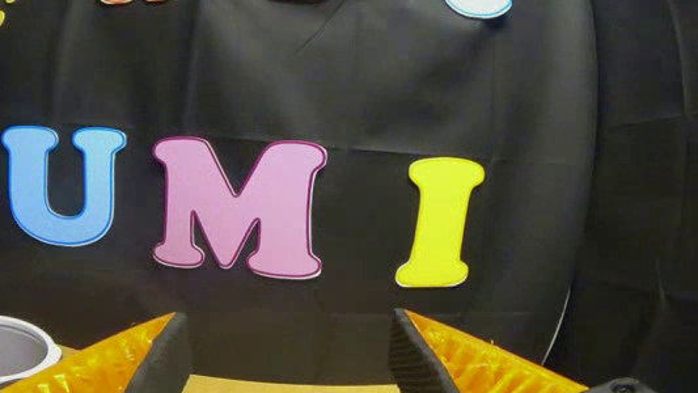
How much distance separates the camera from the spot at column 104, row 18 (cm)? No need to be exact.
72
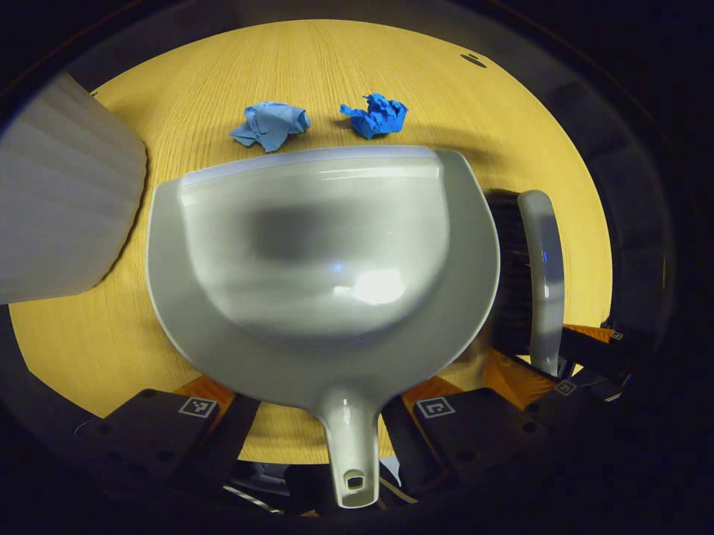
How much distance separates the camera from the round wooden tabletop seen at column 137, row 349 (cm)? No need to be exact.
12
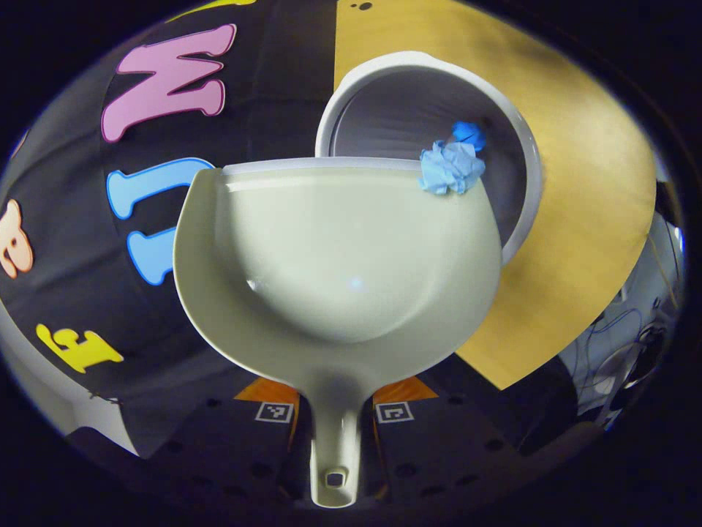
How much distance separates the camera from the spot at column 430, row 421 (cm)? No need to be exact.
6
